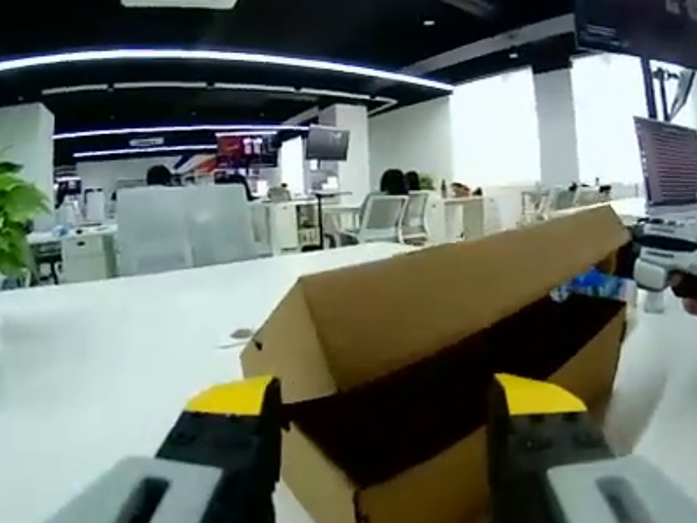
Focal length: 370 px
Does the gap between the lens and the point at (555, 148) exceed 2 meters?
(1) No
(2) Yes
=> (2) Yes
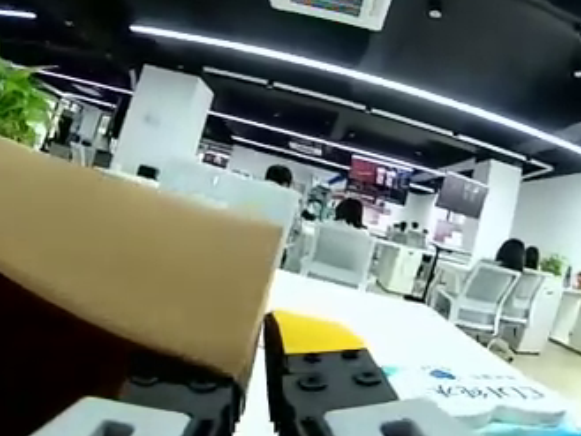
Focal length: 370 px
Does the gap between the lens and the point at (96, 279) exceed 0.1 meters?
(1) No
(2) Yes
=> (1) No
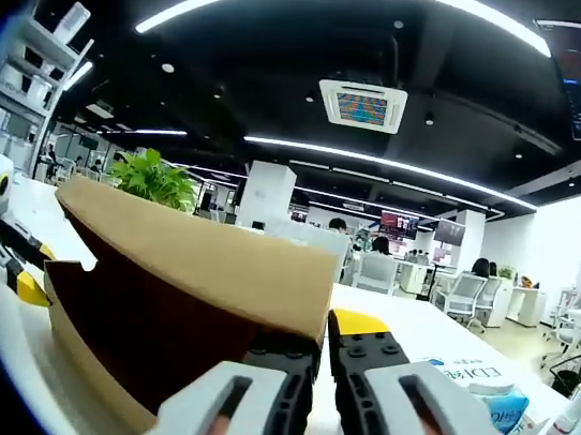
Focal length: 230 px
Does the gap between the lens and the point at (341, 166) exceed 2 meters?
(1) Yes
(2) No
=> (1) Yes
